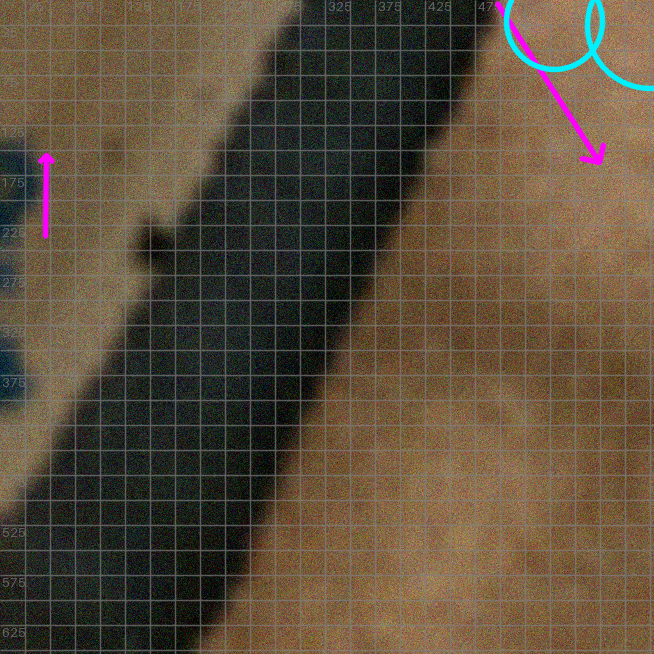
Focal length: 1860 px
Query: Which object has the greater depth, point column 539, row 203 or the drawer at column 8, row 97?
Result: Farther: point column 539, row 203
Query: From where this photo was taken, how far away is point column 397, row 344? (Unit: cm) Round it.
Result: Around 42 cm.
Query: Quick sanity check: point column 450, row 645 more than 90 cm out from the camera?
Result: nope
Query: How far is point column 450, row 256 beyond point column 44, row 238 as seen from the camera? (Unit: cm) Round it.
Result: About 10 cm further away.
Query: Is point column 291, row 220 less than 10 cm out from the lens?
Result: nope
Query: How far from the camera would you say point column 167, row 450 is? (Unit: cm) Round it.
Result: About 23 cm.
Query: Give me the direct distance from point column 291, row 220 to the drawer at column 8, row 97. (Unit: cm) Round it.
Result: It comes to 8 cm.
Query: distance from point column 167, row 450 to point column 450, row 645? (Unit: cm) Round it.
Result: It's about 16 cm.
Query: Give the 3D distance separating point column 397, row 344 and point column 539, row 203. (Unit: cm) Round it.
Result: I'd say 5 cm.
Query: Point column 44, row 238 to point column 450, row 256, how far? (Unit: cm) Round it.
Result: Estimated: 12 cm.
